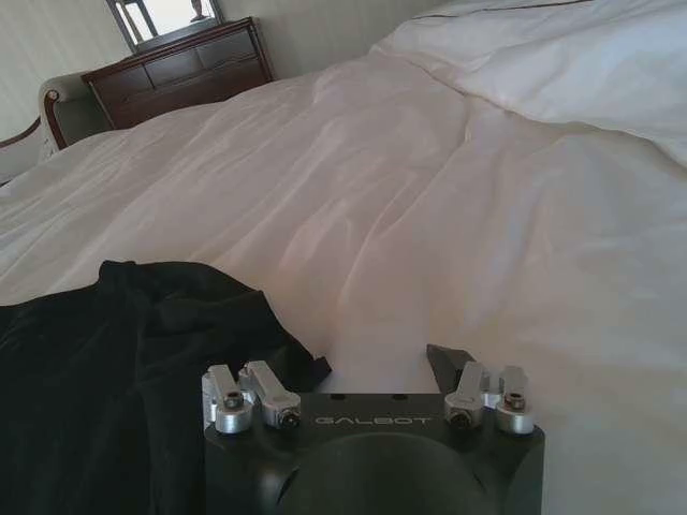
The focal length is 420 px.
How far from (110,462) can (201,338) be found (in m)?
0.072

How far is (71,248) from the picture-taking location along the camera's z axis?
490mm

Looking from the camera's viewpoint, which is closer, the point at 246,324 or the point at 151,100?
the point at 246,324

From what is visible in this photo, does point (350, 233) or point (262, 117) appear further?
point (262, 117)

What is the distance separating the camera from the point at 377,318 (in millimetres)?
239

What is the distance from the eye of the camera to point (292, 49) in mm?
3070

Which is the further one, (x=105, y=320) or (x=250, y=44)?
(x=250, y=44)

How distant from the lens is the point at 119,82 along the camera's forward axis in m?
2.663

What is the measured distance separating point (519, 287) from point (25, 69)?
3.865 m

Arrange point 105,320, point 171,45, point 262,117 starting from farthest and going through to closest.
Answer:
point 171,45 → point 262,117 → point 105,320

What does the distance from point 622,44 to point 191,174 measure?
1.698ft

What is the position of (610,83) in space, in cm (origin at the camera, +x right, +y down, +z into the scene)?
(23.4, -15.3, 35.9)

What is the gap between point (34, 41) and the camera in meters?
2.899

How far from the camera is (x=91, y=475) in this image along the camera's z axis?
0.661 feet

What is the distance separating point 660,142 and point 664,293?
14.9 cm

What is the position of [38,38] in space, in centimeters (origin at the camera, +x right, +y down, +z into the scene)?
(-208.2, -154.6, 289.4)

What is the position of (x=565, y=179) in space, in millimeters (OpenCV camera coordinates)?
(161, -58, 297)

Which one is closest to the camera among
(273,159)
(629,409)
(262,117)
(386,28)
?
(629,409)

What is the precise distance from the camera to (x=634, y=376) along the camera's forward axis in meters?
0.168

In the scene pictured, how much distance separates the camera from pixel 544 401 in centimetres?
17.1

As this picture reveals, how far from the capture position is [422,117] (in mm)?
534

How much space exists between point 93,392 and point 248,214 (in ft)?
0.768

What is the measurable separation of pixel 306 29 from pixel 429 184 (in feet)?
10.295
